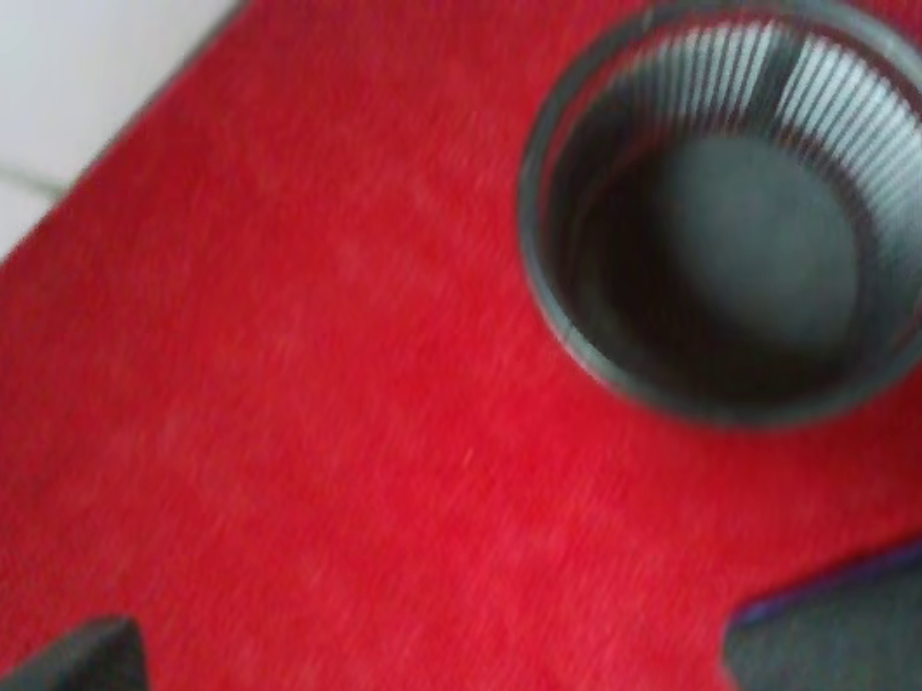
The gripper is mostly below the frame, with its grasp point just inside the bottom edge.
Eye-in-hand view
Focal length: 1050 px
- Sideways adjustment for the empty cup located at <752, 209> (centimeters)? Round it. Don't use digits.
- right by six centimetres
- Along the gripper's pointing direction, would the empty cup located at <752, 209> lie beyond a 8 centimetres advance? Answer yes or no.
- yes
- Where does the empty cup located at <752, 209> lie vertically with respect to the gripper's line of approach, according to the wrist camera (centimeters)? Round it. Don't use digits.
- up by two centimetres
